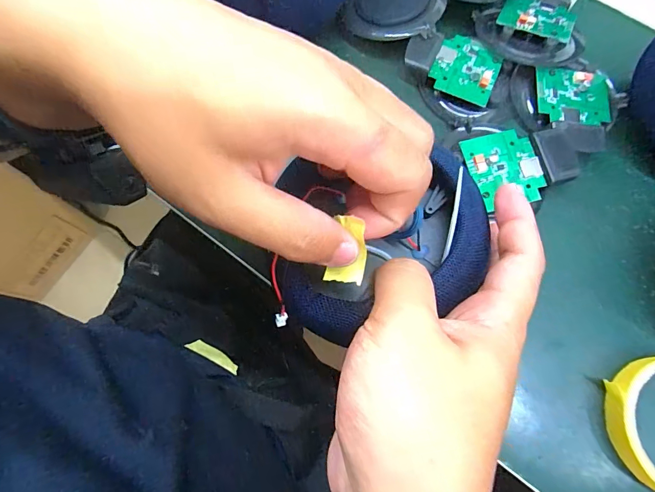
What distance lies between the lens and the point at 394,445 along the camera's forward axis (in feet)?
0.43

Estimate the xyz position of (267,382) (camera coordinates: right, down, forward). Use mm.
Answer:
(-63, 143, 397)

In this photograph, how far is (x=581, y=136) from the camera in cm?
29.2

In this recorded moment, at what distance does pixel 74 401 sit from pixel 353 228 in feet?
0.75

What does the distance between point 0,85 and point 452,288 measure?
8.46 inches

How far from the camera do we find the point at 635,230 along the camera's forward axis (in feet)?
0.96

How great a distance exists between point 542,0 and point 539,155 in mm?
158

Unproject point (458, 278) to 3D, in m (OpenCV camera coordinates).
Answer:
(0.065, 0.016, 0.188)

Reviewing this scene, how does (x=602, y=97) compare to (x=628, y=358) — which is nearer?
(x=628, y=358)

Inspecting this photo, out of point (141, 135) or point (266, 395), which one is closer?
point (141, 135)

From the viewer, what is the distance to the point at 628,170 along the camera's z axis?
30.7 centimetres

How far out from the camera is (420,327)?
0.14 m

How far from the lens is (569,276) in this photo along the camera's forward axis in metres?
0.29

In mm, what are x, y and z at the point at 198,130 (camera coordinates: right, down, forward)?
(-44, -39, 129)

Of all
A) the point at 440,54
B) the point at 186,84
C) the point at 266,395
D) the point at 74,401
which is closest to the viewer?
the point at 186,84

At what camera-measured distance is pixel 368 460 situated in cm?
13.1

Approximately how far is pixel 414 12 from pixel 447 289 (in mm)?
264

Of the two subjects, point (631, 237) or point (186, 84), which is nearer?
point (186, 84)

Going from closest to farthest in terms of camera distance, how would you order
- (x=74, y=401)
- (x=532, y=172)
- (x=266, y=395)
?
(x=74, y=401) → (x=532, y=172) → (x=266, y=395)

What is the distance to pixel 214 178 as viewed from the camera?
0.441ft

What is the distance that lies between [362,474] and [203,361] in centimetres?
29.7

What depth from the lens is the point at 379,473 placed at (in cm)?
12.9

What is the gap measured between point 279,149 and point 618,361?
281mm
